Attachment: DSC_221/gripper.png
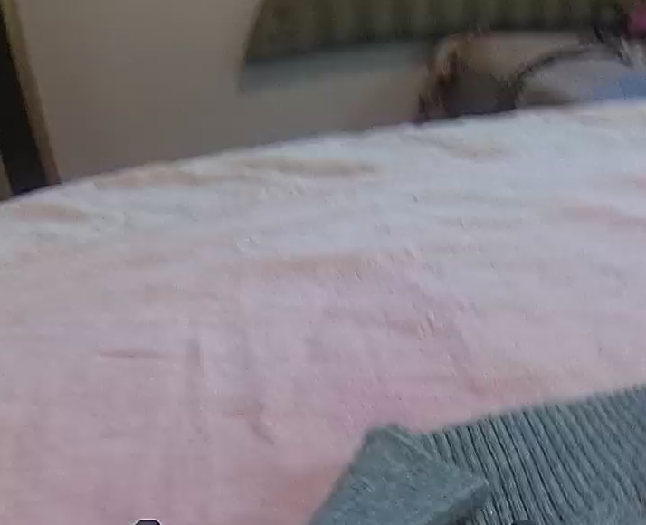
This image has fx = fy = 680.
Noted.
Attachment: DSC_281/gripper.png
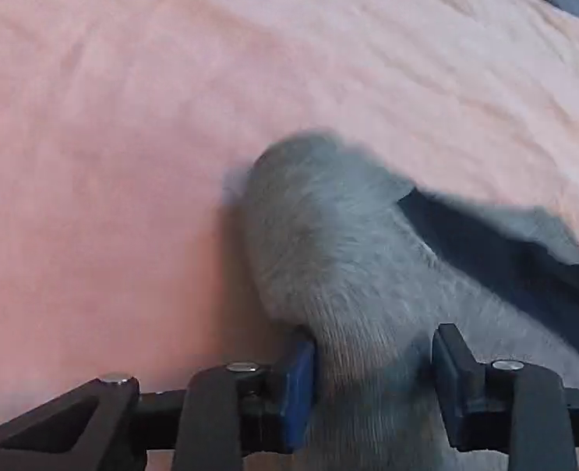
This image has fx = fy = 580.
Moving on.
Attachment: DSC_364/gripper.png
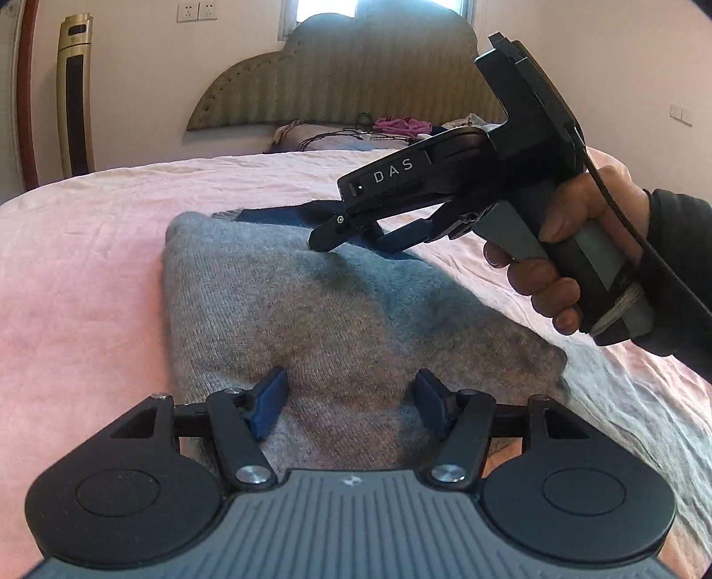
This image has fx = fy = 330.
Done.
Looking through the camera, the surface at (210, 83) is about one hundred five centimetres away.
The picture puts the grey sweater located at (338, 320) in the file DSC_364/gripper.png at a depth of sixteen centimetres.
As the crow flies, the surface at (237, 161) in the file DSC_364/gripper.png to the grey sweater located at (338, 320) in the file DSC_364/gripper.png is fifty-three centimetres.
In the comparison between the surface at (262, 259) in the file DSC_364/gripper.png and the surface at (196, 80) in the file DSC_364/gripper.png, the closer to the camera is the surface at (262, 259) in the file DSC_364/gripper.png.
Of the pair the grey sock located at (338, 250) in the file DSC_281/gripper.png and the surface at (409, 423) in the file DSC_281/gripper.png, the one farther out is the grey sock located at (338, 250) in the file DSC_281/gripper.png.
